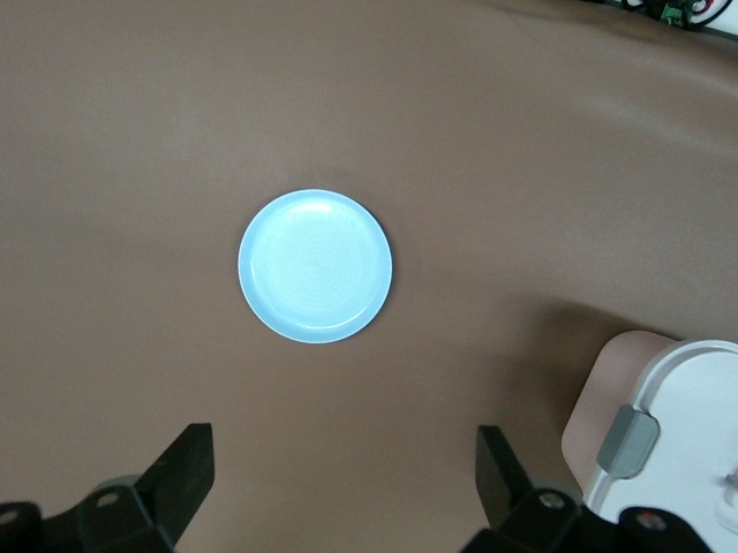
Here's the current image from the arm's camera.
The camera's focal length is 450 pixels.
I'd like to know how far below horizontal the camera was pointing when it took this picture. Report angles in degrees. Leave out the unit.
83
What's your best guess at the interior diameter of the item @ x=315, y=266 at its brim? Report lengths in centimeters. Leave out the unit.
17.1
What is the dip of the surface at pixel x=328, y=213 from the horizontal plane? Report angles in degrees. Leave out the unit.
7
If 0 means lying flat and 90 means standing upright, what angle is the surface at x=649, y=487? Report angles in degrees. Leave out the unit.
2
